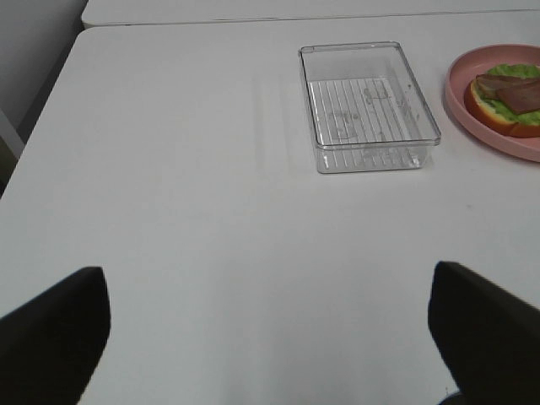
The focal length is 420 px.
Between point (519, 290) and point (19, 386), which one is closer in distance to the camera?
point (19, 386)

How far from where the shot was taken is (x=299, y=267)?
39.5cm

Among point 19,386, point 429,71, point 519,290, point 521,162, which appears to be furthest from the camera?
point 429,71

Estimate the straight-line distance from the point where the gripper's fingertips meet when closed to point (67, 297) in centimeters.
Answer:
5.2

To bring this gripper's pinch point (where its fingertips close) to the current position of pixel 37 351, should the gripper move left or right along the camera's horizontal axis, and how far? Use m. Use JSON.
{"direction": "left", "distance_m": 0.047}

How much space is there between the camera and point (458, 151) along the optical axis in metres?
0.493

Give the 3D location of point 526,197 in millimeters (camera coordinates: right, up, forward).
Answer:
(275, -14, 448)

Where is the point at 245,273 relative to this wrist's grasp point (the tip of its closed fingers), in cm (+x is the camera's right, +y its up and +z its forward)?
(-2.1, -5.3, 27.1)

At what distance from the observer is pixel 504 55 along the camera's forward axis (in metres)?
0.580

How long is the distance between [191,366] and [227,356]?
0.095ft

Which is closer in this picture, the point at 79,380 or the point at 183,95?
the point at 79,380

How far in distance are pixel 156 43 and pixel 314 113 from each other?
0.292 meters

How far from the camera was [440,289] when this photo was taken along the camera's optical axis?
0.377ft

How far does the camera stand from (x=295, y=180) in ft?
1.534

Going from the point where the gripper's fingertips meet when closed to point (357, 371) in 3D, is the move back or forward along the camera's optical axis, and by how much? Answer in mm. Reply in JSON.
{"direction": "forward", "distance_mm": 213}

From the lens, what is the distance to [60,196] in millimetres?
455

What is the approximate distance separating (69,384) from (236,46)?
601mm

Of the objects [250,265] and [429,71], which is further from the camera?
[429,71]

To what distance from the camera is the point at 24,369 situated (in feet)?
0.267

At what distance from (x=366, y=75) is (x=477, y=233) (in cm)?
27.3

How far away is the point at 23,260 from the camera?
1.323ft

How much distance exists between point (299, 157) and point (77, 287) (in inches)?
15.75

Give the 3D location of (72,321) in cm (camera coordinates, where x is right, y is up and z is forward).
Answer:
(-4.6, -3.3, 9.9)

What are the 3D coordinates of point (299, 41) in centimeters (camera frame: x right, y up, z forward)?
(4.7, 22.1, 64.9)

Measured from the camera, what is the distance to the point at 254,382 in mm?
329

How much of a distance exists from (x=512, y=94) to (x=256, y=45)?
0.357 meters

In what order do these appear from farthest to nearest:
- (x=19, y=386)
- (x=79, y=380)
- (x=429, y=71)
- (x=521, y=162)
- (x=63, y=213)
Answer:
(x=429, y=71), (x=521, y=162), (x=63, y=213), (x=79, y=380), (x=19, y=386)
